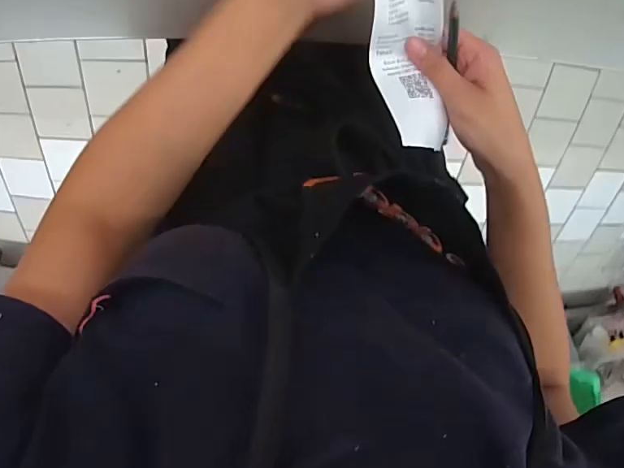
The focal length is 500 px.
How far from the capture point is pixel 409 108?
31.4cm

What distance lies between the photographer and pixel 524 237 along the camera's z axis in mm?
338

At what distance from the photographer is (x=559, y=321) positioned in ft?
1.183

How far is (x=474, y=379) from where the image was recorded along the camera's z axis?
222mm

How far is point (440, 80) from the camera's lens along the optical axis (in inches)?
12.84

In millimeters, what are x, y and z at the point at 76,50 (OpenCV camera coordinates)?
(-641, -504, 1205)

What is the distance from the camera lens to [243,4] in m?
0.264

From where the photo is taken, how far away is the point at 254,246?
9.69 inches

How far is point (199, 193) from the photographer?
380mm

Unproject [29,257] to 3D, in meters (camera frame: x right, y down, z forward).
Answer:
(-0.174, 0.019, 0.279)

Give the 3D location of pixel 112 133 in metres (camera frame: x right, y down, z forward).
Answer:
(-0.126, -0.062, 0.293)

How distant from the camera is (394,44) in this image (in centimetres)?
31.9
